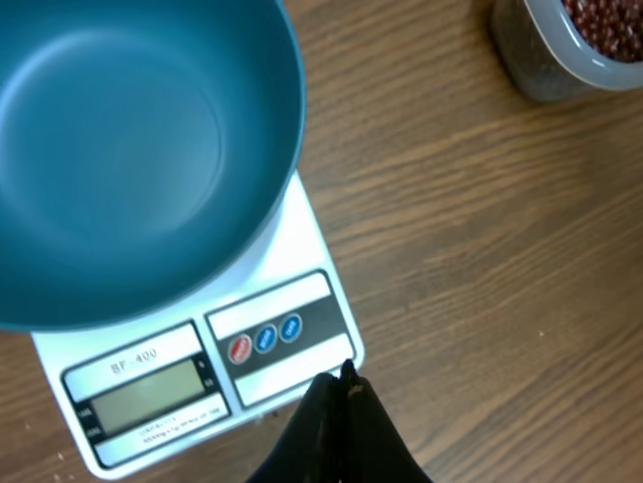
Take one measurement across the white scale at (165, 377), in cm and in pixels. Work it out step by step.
Physical size ≈ 15.3 cm
Opposite edges: (59, 404), (333, 267)
Apparent size = √((333 - 59)² + (404 - 267)²) = 306 px
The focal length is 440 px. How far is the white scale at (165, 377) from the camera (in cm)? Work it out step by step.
Depth = focal length · physical size / apparent size = 440 · 15.3 / 306 = 22.0 cm
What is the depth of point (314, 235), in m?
0.241
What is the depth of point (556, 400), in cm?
27.9
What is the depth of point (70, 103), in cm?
20.8
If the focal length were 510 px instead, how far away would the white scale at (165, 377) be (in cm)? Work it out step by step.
Depth = focal length · physical size / apparent size = 510 · 15.3 / 306 = 25.5 cm
